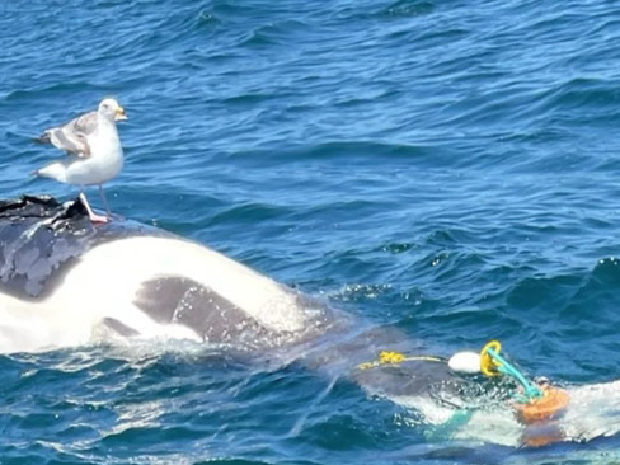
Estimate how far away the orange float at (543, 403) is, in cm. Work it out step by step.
Endpoints: (520, 422), (566, 391)
Actual span ≈ 34.7 cm
Apparent span = sqrt((566 - 520)^2 + (422 - 391)^2) = 55 px
Focal length ≈ 1430 px
Distance from the camera = focal length * actual span / apparent span = 1430 * 34.7 / 55 = 902.2 cm
